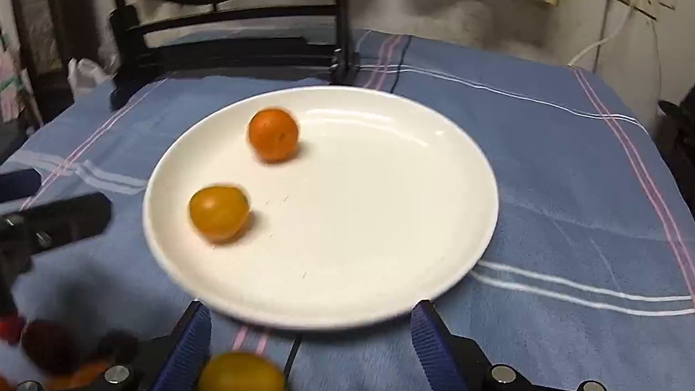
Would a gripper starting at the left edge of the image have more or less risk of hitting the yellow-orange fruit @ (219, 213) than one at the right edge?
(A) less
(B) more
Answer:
(B)
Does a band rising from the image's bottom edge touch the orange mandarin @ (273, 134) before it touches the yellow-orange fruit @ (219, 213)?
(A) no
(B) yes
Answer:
(A)
